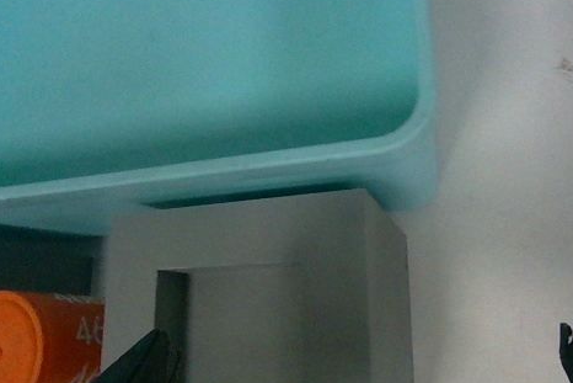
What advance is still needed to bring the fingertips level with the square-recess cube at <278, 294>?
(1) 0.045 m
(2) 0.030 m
(1)
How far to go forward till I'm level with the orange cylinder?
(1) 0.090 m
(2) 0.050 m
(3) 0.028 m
(2)
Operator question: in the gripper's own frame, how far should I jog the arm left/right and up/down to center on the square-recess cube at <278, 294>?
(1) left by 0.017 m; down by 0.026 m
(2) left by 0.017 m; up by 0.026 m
(1)
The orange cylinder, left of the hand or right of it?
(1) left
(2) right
(1)
